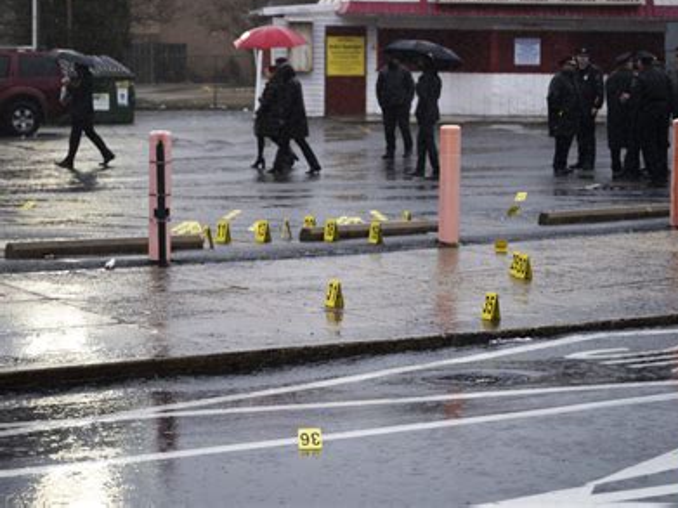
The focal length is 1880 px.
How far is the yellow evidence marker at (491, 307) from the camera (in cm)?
1319.5
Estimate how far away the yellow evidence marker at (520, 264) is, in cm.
1531.2
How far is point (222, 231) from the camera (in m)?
17.922
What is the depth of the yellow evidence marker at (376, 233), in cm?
1776.6
